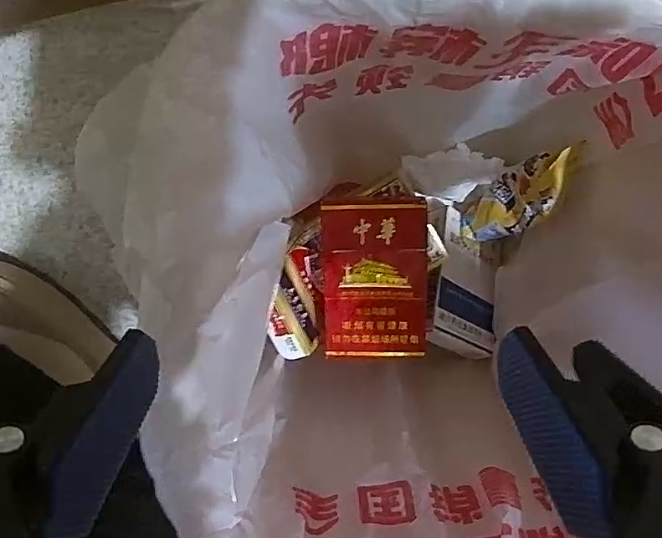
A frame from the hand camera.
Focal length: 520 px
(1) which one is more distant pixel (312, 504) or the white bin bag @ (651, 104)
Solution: Pixel (312, 504)
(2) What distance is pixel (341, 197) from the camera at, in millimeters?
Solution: 280 millimeters
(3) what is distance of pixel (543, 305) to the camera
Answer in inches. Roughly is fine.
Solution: 11 inches
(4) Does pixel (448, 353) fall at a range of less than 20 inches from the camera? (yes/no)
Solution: Yes
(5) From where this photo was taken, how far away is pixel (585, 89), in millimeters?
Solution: 215 millimeters
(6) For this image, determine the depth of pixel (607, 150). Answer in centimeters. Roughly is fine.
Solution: 22 centimeters
